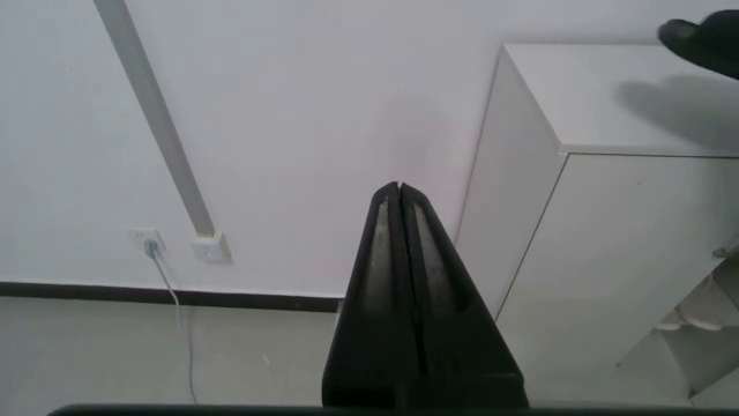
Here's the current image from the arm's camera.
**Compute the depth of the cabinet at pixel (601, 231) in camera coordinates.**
It's roughly 42.2 centimetres from the lens.

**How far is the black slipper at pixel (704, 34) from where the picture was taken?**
I'd estimate 31.4 centimetres.

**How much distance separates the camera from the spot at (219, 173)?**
Approximately 74.2 centimetres.

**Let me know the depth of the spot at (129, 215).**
Close to 84.3 centimetres.

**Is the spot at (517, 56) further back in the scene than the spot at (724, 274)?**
nope

